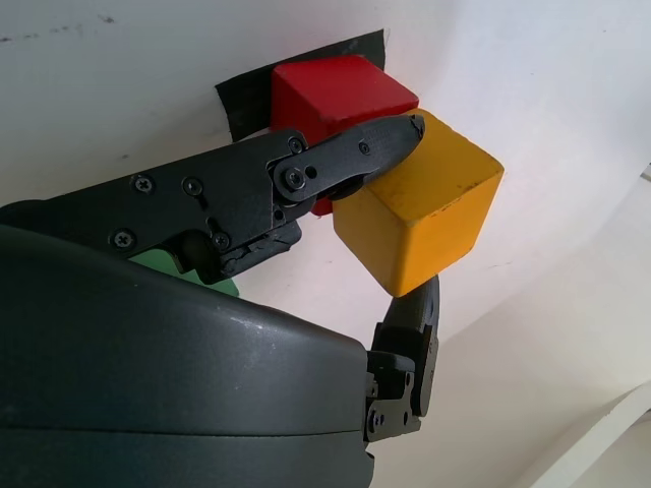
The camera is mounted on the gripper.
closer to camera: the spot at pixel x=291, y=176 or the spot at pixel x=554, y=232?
The spot at pixel x=291, y=176.
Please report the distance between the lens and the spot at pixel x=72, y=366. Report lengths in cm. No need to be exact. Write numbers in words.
Five centimetres.
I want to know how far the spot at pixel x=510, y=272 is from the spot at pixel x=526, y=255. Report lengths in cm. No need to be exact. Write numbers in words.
Four centimetres.
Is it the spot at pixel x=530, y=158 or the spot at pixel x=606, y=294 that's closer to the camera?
The spot at pixel x=530, y=158.
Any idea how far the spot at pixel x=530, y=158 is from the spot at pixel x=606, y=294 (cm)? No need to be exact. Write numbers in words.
Eighty-one centimetres.
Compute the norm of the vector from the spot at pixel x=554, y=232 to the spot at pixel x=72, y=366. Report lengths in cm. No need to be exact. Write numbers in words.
Seventy-two centimetres.
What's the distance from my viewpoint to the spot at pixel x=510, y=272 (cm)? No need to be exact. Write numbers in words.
Sixty-six centimetres.
